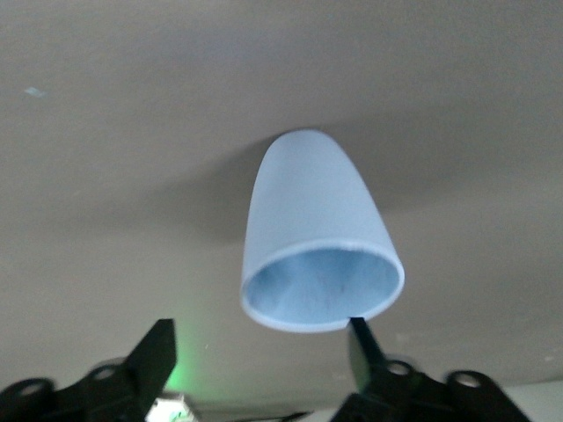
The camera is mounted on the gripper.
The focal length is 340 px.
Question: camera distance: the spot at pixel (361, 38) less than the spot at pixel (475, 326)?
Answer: Yes.

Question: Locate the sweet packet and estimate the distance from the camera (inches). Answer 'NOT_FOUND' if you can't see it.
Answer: NOT_FOUND

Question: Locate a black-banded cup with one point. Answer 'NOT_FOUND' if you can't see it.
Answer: NOT_FOUND

